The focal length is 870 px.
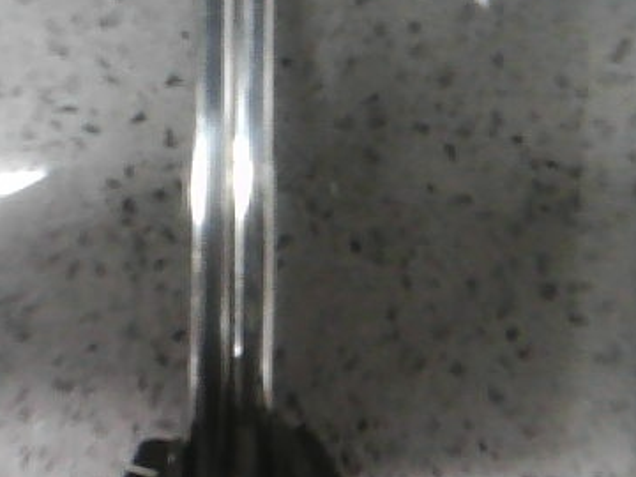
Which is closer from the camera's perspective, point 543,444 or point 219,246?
point 219,246

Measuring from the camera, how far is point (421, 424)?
0.452 ft

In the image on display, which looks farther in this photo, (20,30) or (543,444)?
(543,444)

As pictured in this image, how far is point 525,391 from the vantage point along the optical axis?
0.139 metres

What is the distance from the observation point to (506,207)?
0.424 ft

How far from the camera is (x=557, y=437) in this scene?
14.3 centimetres

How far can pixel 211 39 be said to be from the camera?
0.374ft

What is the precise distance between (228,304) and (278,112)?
28 millimetres

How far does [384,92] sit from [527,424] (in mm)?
58

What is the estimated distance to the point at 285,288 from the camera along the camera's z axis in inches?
4.98

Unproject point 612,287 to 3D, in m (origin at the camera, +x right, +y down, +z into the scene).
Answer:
(0.043, 0.007, 0.136)

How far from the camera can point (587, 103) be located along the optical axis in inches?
4.99

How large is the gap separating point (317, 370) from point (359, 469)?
0.019m

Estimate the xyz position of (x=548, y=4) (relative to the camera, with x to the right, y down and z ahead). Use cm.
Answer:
(3.0, -3.1, 12.1)

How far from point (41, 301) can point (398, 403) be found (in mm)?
56

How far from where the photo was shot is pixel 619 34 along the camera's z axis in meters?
0.124

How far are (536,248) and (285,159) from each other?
40 mm

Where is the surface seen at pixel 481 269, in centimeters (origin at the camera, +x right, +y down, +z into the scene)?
(2.4, 0.5, 13.1)

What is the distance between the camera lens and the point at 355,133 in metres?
0.122
